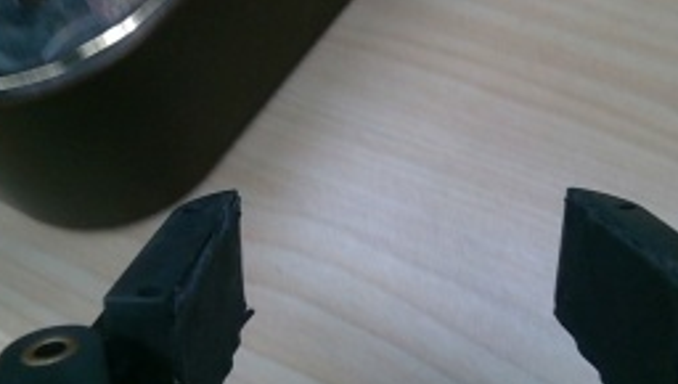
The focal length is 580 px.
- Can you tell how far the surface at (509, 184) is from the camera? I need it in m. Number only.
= 0.186
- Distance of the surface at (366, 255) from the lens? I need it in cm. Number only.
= 17.7
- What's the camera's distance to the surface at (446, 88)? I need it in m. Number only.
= 0.210
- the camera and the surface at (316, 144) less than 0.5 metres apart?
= Yep.
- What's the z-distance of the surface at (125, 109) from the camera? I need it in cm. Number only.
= 15.3
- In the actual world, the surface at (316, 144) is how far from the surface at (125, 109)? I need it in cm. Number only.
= 6.8
